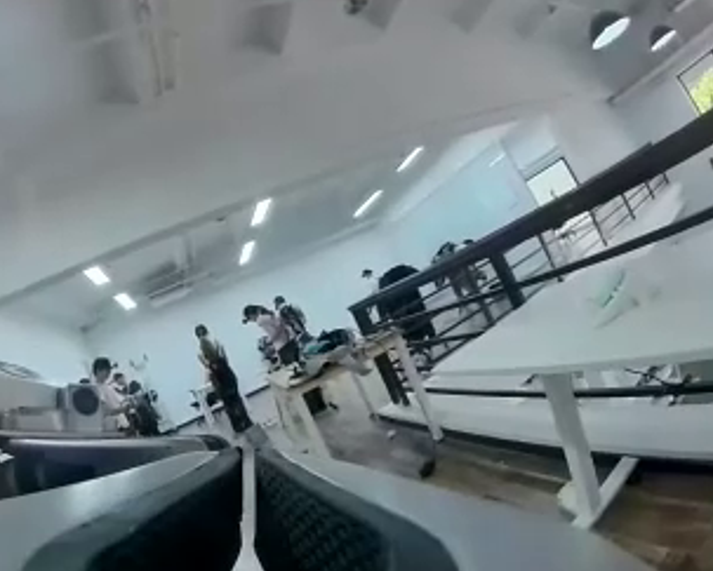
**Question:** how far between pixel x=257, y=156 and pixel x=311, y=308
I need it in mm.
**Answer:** 3343mm

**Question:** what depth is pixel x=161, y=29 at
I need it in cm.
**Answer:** 201.5cm

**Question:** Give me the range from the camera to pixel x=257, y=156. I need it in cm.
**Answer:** 299.3cm

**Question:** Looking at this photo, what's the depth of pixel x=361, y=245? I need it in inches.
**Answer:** 249.4in

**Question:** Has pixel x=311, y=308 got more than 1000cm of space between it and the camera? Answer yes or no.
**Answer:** no

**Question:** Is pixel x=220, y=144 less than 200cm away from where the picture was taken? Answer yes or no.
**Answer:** no

